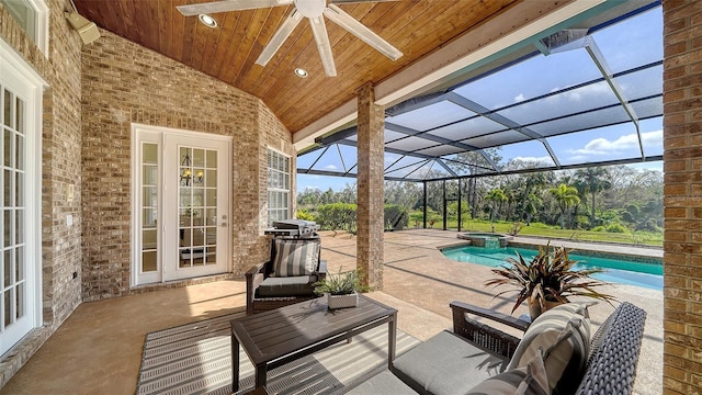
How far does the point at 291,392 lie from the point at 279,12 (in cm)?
355

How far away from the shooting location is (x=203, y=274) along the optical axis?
445 cm

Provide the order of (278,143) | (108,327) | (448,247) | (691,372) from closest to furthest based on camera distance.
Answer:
(691,372), (108,327), (278,143), (448,247)

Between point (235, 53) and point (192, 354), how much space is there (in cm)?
377

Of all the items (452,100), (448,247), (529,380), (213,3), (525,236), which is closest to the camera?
(529,380)

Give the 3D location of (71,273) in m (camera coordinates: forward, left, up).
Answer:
(3.19, 3.45, -0.94)

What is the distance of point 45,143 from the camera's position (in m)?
2.65

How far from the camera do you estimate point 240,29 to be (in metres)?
3.15

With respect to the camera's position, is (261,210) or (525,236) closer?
(261,210)

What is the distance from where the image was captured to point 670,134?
1427 millimetres

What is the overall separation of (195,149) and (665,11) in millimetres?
5341

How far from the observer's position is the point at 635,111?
487 cm

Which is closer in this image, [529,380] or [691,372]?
[529,380]

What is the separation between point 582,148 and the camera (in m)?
9.81

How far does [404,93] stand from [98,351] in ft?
14.5

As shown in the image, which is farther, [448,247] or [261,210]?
[448,247]

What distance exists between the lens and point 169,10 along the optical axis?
305 centimetres

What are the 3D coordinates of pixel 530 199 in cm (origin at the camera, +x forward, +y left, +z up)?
(1305, -906, -8)

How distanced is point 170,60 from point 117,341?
402 cm

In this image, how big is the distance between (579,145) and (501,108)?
8.04 meters

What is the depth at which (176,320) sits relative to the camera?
9.91 ft

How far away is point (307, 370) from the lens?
7.03 ft

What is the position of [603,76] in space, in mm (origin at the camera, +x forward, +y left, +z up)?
(3621, -3547, 1700)
